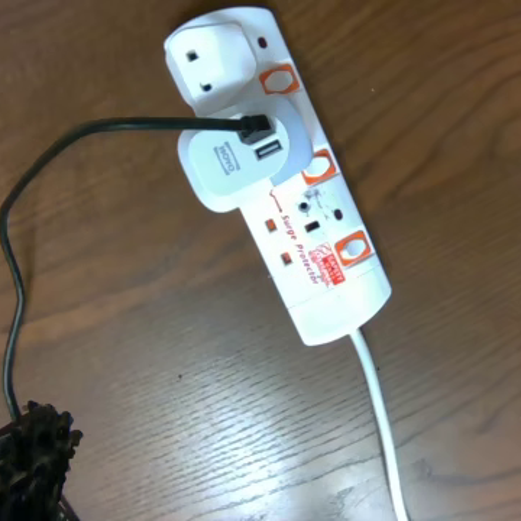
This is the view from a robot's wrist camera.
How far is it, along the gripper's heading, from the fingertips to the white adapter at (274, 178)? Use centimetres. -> 17.4cm
